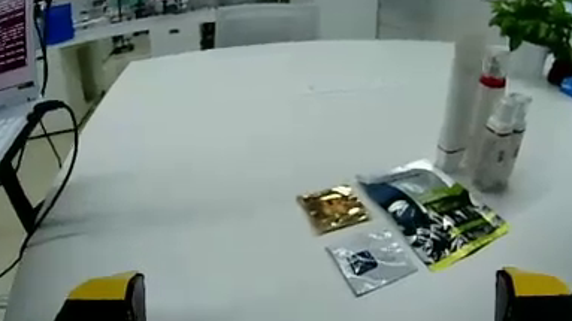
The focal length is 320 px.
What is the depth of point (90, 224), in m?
0.285
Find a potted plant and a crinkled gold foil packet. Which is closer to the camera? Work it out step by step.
Potted plant: pixel (536, 20), depth ~ 79.9 cm
Crinkled gold foil packet: pixel (333, 208), depth ~ 33.5 cm
Depths: 33.5 < 79.9
Closer: crinkled gold foil packet
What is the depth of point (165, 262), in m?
0.256
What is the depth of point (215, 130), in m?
0.498
